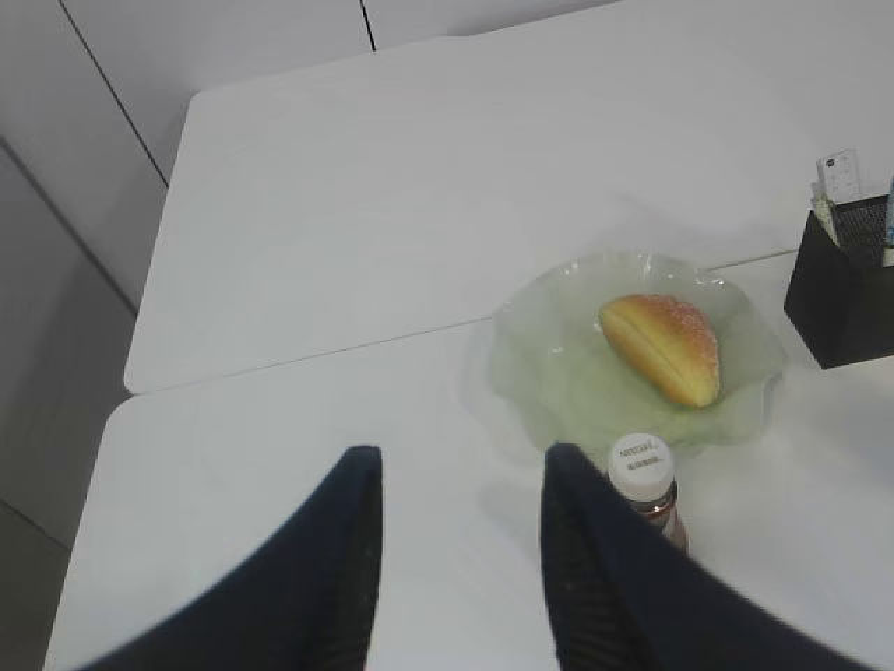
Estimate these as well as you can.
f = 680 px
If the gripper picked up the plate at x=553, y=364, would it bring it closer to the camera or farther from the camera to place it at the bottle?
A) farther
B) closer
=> B
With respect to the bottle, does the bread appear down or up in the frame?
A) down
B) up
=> B
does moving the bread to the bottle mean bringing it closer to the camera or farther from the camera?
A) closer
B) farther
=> A
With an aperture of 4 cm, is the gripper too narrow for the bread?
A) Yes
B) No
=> A
